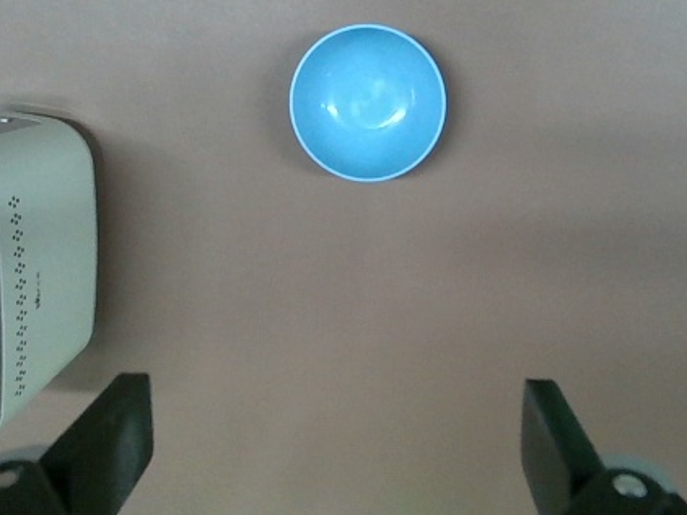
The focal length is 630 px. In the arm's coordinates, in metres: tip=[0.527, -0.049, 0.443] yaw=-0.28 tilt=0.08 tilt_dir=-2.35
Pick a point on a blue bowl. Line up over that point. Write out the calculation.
Blue bowl: pixel (367, 90)
Spot straight below the gripper: (384, 171)
Error right in the image ≈ -0.016 m
Error up in the image ≈ 0.070 m
Image right, in the arm's axes = (cos(yaw), sin(yaw)) = (cos(-0.28), sin(-0.28)) = (0.961, -0.276)
Image up, in the arm's axes = (-sin(yaw), cos(yaw)) = (0.276, 0.961)
Move = error right × image right + error up × image up = -0.016 × (0.961, -0.276) + 0.070 × (0.276, 0.961) = (0.004, 0.072) m
New position = tip + move = (0.527, -0.049) + (0.004, 0.072) = (0.531, 0.023) m
Distance to move = √(0.004² + 0.072²) = 0.072 m
Lined up before moving (within 0.02 m)? 0.072 ≥ 0.02, so no
